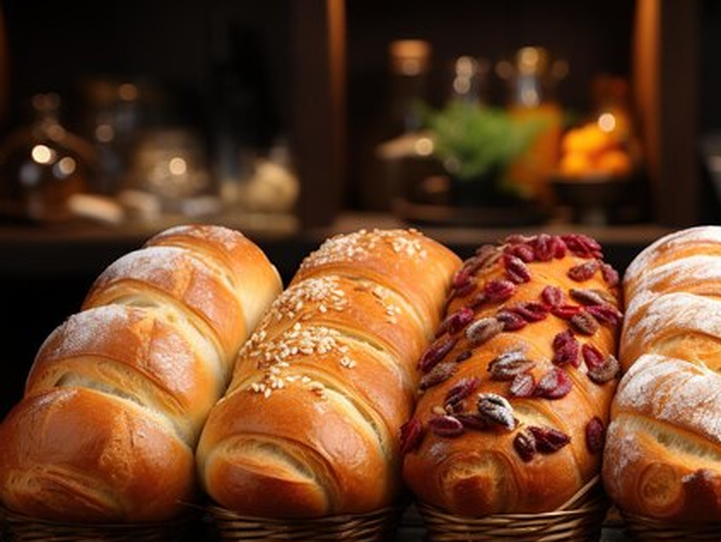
**i need the depth for the powdered sugar dusted loaf seen at (713, 387)**
Roughly 4.4 ft.

